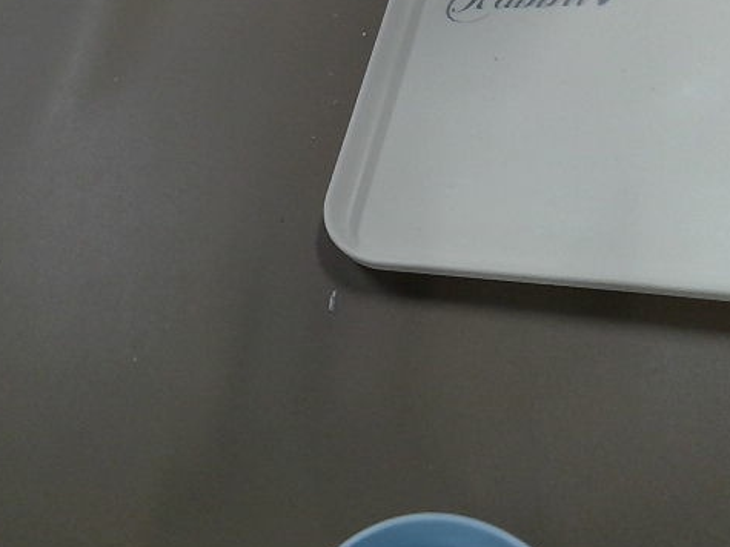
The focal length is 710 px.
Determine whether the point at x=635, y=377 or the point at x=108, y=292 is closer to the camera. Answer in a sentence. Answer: That's the point at x=635, y=377.
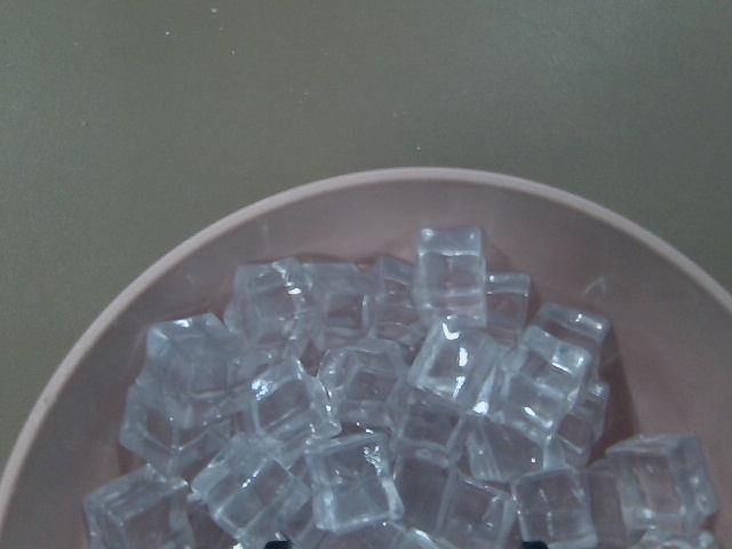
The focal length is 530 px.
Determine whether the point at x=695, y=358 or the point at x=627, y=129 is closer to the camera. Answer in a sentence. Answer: That's the point at x=695, y=358.
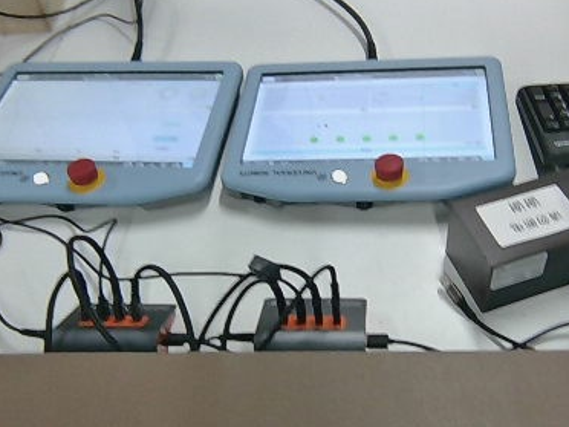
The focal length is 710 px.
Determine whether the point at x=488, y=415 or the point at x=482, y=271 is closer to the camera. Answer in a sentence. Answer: That's the point at x=488, y=415.
